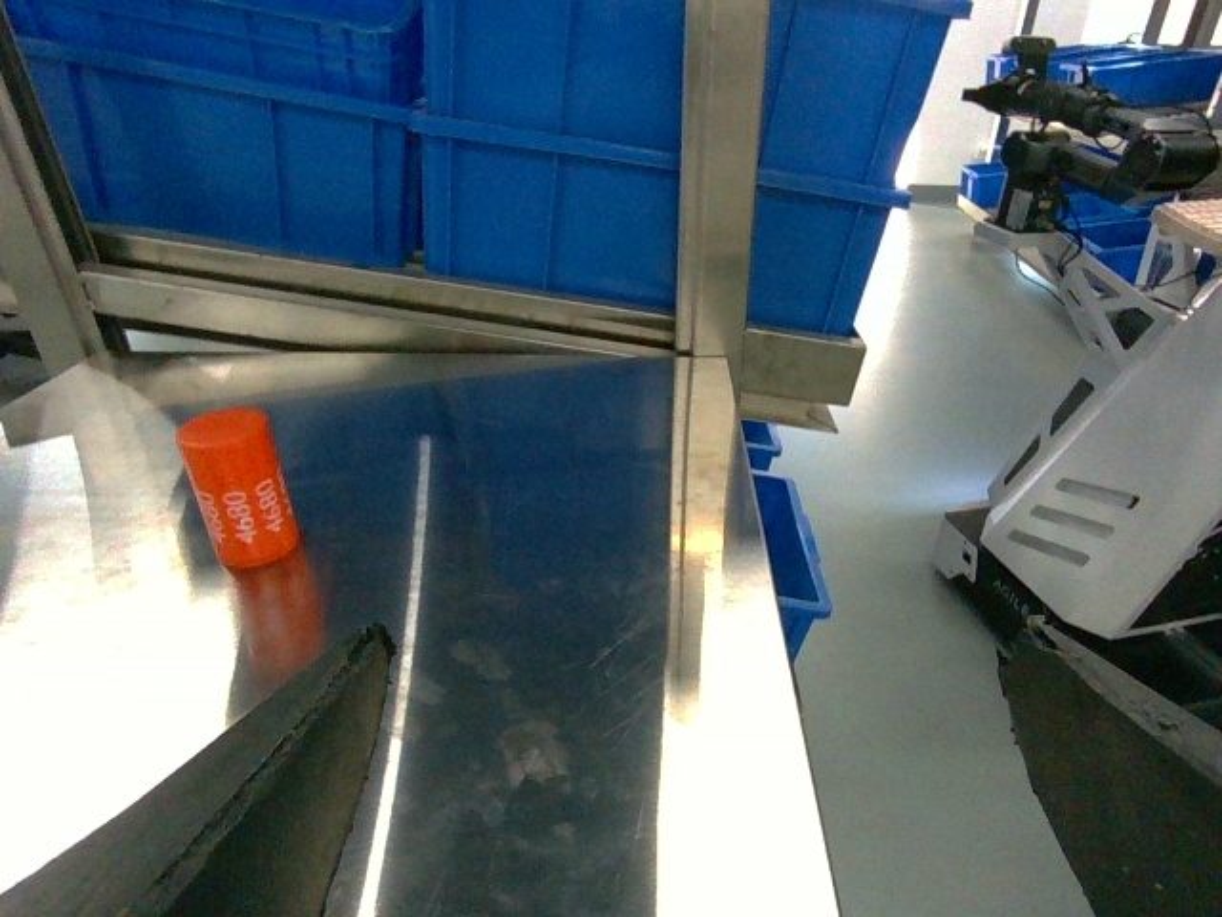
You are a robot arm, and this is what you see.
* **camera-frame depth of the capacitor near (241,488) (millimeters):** 422
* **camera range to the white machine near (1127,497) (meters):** 1.234
